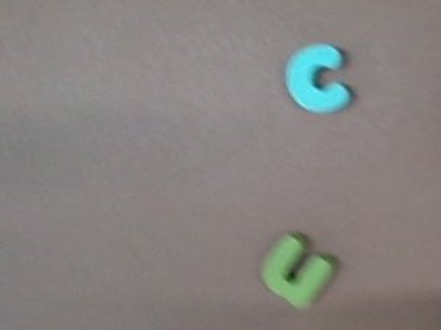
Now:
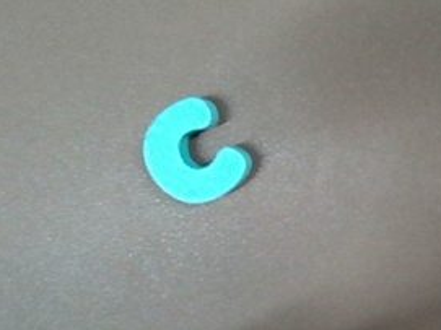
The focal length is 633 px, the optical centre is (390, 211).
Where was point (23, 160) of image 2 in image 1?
[214, 40]
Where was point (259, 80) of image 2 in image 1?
[373, 51]
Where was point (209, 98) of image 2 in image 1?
[340, 50]
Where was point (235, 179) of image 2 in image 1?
[334, 104]
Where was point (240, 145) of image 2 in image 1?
[346, 86]
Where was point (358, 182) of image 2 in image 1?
[406, 137]
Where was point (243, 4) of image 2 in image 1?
[383, 1]
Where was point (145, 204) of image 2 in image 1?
[275, 96]
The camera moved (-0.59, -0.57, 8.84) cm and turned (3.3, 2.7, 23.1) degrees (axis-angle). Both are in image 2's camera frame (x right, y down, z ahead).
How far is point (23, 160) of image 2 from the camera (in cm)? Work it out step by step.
In image 1: (214, 40)
Lens distortion: small
Corrected for the turn = (214, 40) rotated by (-3.3, -2.7, -23.1) degrees = (138, 164)
Disparity in x = 138 - 23 = 115 px
Pixels from centre = 138 - 390 = -252 px
Depth = (focal length * move right - pixels from centre * move ahead) / disparity = (633 * (-0.59) - (-252) * 8.84) / 115 = (-373.47 - (-2227.68)) / 115 = 1854.21 / 115 = 16.1 cm
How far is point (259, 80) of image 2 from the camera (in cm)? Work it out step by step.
In image 1: (373, 51)
Lens distortion: small
Corrected for the turn = (373, 51) rotated by (-3.3, -2.7, -23.1) degrees = (290, 113)
Disparity in y = 113 - 80 = 33 px
Pixels from centre = 113 - 211 = -98 px
Depth = (focal length * move down - pixels from centre * move ahead) / disparity = (633 * (-0.57) - (-98) * 8.84) / 33 = (-360.81 - (-866.32)) / 33 = 505.51 / 33 = 15.3 cm
